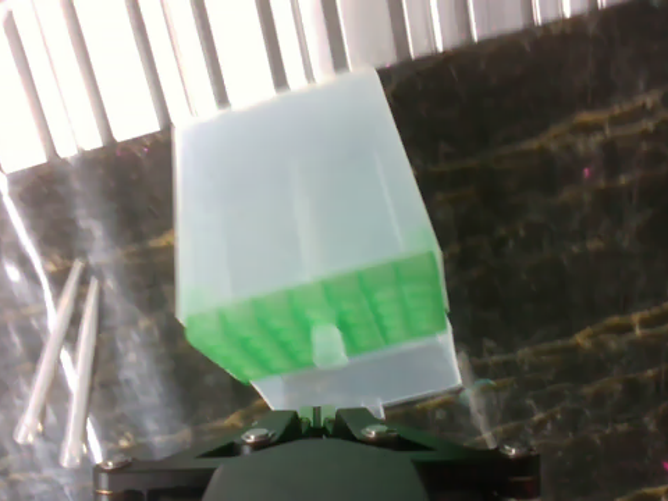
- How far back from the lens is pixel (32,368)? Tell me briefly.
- Along the camera's viewing axis, pixel (32,368) is 458 mm out.
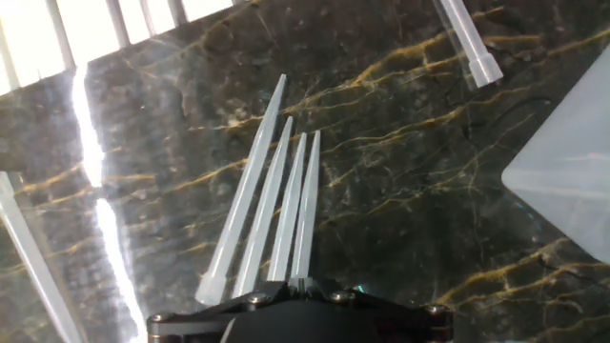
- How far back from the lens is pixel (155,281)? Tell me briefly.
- Along the camera's viewing axis, pixel (155,281) is 278 mm out.
